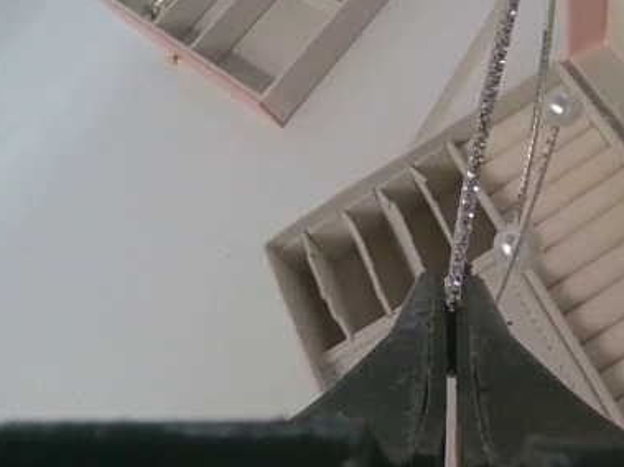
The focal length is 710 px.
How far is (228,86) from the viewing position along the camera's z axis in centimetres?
50.1

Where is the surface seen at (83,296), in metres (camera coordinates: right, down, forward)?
(-0.147, 0.041, 0.514)

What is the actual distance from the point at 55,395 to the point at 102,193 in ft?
0.464

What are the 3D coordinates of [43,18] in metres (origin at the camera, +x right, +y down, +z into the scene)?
(-0.227, -0.188, 0.668)

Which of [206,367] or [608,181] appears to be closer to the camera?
[608,181]

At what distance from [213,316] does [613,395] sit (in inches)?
10.30

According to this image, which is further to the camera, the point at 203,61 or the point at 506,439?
the point at 203,61

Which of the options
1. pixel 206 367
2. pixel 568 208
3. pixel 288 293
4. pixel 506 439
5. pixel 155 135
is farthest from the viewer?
pixel 155 135

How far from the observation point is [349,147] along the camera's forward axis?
45.3 cm

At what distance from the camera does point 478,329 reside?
0.109m

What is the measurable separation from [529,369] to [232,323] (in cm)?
36.2

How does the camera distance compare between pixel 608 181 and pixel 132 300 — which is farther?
pixel 132 300

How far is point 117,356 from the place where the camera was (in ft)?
1.573

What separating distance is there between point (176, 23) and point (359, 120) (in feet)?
0.597

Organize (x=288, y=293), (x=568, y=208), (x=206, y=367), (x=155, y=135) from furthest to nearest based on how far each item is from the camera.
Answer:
1. (x=155, y=135)
2. (x=206, y=367)
3. (x=288, y=293)
4. (x=568, y=208)

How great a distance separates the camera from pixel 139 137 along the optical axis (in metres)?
0.550

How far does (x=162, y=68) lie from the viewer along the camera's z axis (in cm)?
56.9

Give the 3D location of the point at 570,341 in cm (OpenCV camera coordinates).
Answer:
(10.1, 4.3, 26.7)

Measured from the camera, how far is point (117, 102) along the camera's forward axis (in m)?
0.576

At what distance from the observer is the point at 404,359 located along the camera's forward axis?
0.099m

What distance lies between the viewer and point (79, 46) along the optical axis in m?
0.627

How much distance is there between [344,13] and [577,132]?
0.708ft

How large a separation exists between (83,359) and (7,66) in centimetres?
30.4
